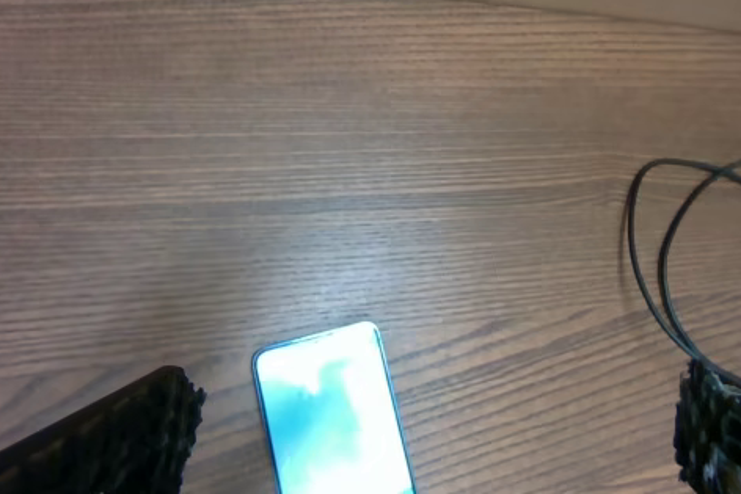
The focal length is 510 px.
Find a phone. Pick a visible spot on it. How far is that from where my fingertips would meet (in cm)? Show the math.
Where the fingertips would meet: pixel (437, 392), depth ≈ 9.5 cm
Phone: pixel (321, 374), depth ≈ 30.1 cm
Forward = object depth − fingertip depth = 30.1 − 9.5 = 20.6 cm
Right of the fingertips ≈ -7.1 cm
Down from the fingertips ≈ 6.2 cm
Total distance = √(forward² + right² + down²) = √(20.6² + (-7.1)² + 6.2²) = 22.7 cm
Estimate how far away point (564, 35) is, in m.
0.44
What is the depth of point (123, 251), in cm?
29.2
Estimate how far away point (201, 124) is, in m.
0.32
